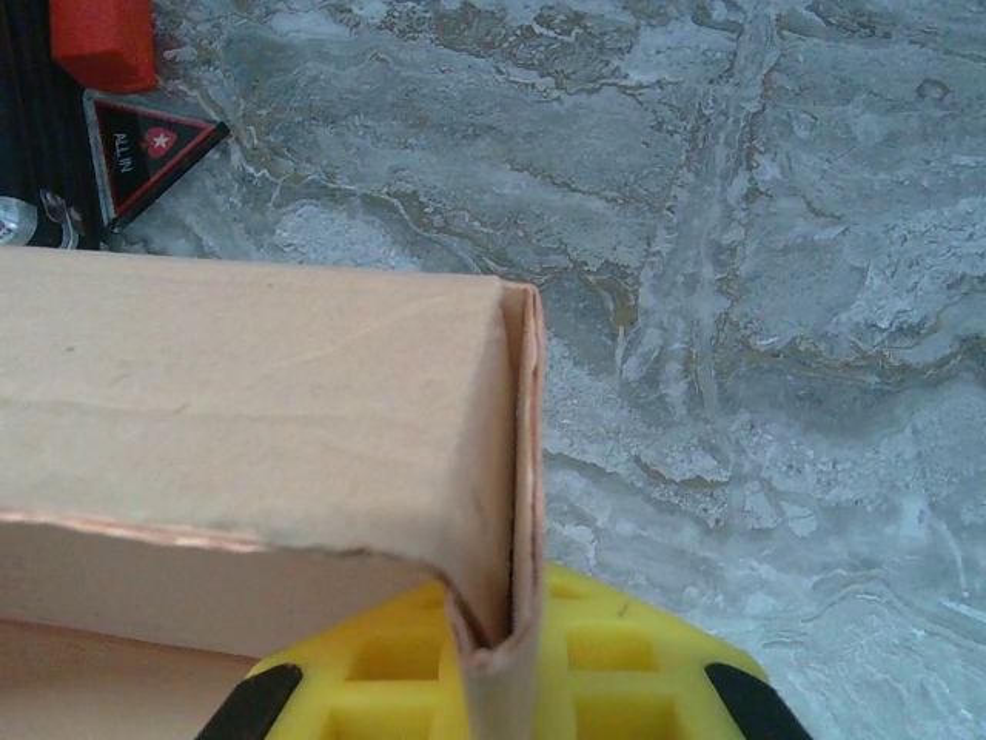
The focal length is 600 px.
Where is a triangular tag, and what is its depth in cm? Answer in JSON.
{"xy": [145, 147], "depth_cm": 27.3}
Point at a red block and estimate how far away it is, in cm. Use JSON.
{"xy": [100, 37], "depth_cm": 25.8}
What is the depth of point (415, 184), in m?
0.276
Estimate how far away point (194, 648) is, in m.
0.136
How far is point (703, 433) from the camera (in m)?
0.256
